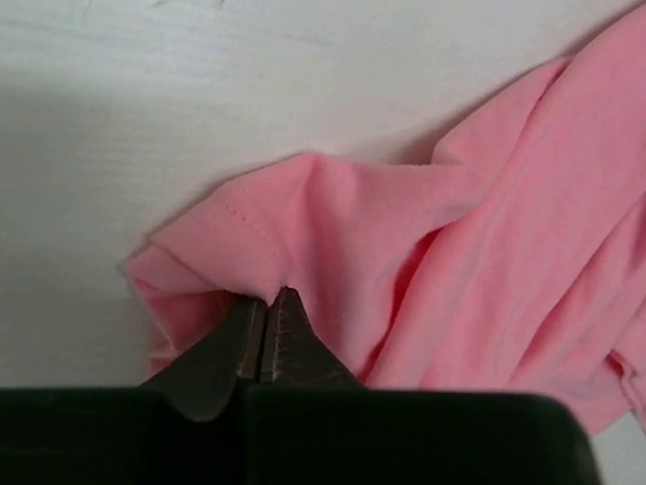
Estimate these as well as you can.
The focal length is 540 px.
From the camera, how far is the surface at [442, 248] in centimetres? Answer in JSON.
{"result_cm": 16.6}
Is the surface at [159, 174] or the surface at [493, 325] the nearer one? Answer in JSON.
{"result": "surface at [159, 174]"}
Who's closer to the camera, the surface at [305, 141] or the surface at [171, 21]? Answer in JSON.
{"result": "surface at [171, 21]"}
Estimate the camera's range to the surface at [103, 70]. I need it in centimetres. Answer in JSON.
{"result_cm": 11.3}
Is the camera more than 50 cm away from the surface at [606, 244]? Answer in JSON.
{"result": false}
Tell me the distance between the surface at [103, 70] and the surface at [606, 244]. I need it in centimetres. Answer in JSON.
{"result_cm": 19.2}
